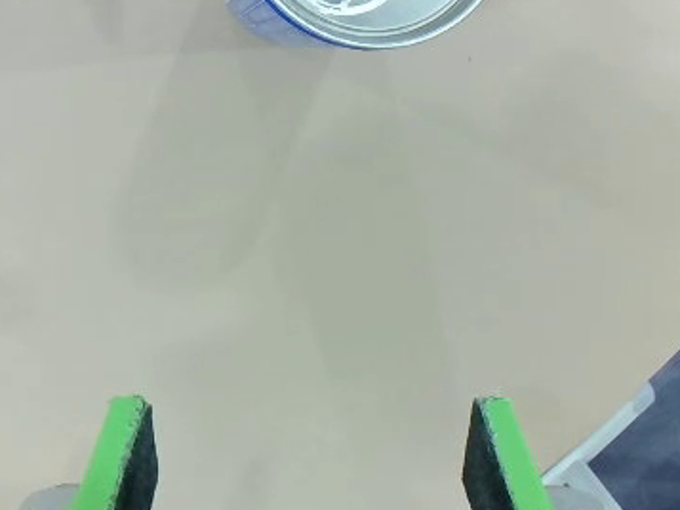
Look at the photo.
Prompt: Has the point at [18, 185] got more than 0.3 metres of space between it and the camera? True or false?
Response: false

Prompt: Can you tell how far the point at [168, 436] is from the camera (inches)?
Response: approx. 11.2 inches

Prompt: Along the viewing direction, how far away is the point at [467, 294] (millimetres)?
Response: approx. 290 millimetres

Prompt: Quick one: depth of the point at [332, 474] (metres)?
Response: approx. 0.305 metres

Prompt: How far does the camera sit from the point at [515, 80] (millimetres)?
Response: approx. 265 millimetres

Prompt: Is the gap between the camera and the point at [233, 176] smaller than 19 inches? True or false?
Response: true

